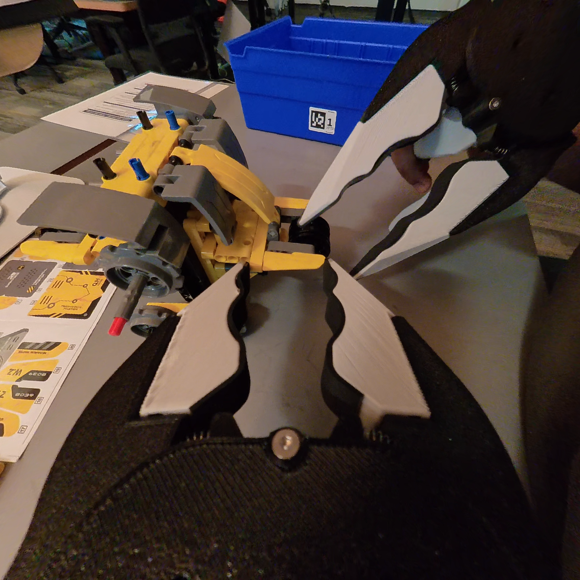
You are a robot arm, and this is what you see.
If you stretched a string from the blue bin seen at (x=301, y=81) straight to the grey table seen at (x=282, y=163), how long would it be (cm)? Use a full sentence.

Going straight from the blue bin seen at (x=301, y=81) to the grey table seen at (x=282, y=163) covers 10.0 cm.

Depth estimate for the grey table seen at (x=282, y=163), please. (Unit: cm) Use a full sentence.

The grey table seen at (x=282, y=163) is at a depth of 34.9 cm.

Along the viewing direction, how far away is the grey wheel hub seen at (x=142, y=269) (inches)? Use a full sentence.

From where the picture was taken, the grey wheel hub seen at (x=142, y=269) is about 4.3 in away.

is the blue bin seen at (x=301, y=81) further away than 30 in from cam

no

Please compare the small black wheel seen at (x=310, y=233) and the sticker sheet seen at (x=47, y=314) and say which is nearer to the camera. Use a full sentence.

Looking at the small black wheel seen at (x=310, y=233) and the sticker sheet seen at (x=47, y=314), what sits nearer the lens is the small black wheel.

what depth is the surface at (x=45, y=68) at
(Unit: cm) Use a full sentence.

Along the camera's viewing axis, the surface at (x=45, y=68) is 292.6 cm out.

